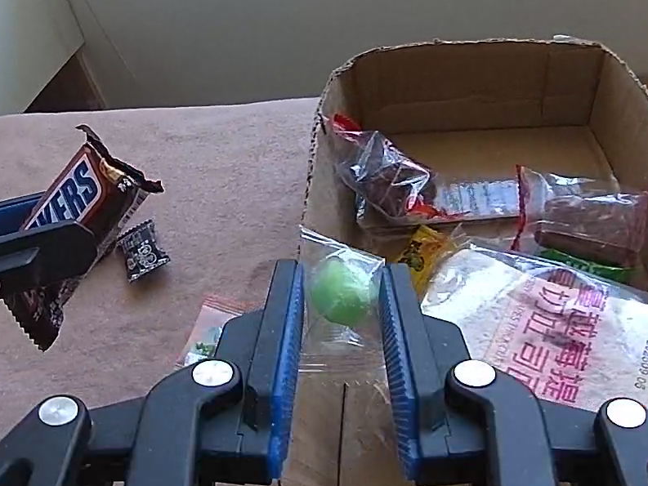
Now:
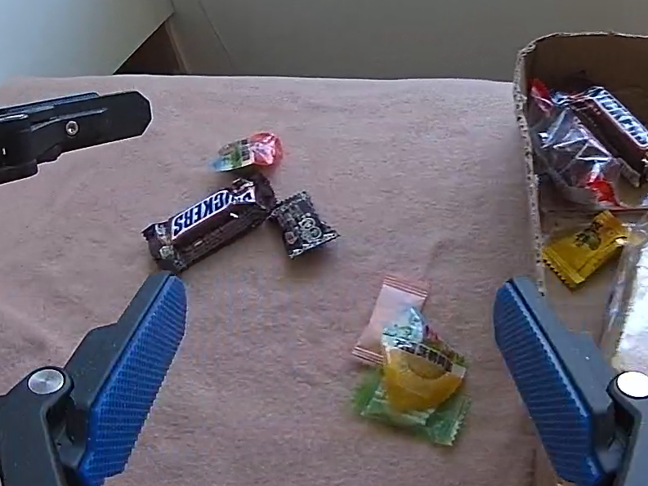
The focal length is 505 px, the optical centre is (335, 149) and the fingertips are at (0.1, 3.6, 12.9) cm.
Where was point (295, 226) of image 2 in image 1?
[135, 253]
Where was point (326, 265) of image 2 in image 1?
[162, 288]
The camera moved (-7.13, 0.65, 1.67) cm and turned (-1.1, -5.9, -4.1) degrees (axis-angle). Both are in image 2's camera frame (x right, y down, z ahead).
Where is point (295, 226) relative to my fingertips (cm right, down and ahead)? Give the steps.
Match in image 1: (135, 253)
Lens distortion: too large to triangulate
Estimated depth ≈ 27.3 cm
Right of the camera = (x - centre x) * depth / focal length = (295 - 335) * 27.3 / 505 = -2.2 cm
Down from the camera = (y - centre y) * depth / focal length = (226 - 149) * 27.3 / 505 = 4.2 cm
From the fingertips = (right, down, depth) - fingertips = (-2.2, 4.2, 27.3) - (0.1, 3.6, 12.9) = (-2.3, 0.6, 14.4) cm
If I closed now, would that point be between the fingertips? no
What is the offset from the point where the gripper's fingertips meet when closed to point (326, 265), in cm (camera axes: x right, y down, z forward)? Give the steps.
Match in image 1: (162, 288)
Lens distortion: too large to triangulate
Estimated depth ≈ 26.2 cm
Right of the camera = (x - centre x) * depth / focal length = (326 - 335) * 26.2 / 505 = -0.5 cm
Down from the camera = (y - centre y) * depth / focal length = (265 - 149) * 26.2 / 505 = 6.0 cm
From the fingertips = (right, down, depth) - fingertips = (-0.5, 6.0, 26.2) - (0.1, 3.6, 12.9) = (-0.6, 2.4, 13.3) cm
If I closed now, would that point be between the fingertips? no
